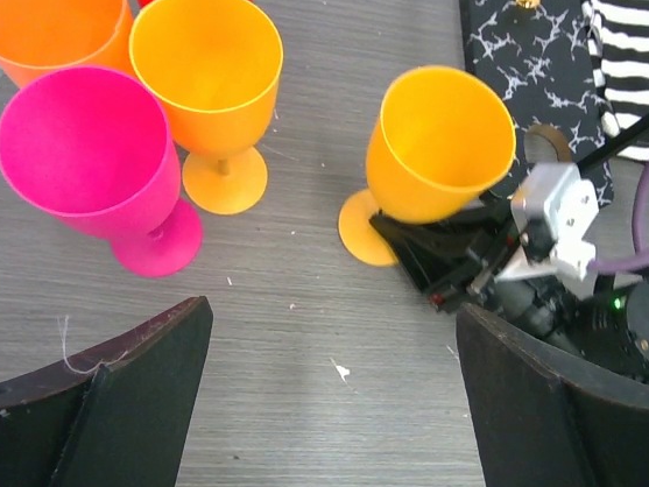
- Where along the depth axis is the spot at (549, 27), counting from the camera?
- 49.4 centimeters.
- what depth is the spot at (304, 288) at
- 39.6 centimeters.
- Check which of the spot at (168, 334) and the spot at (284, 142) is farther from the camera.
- The spot at (284, 142).
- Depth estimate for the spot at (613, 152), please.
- 35.6 centimeters.
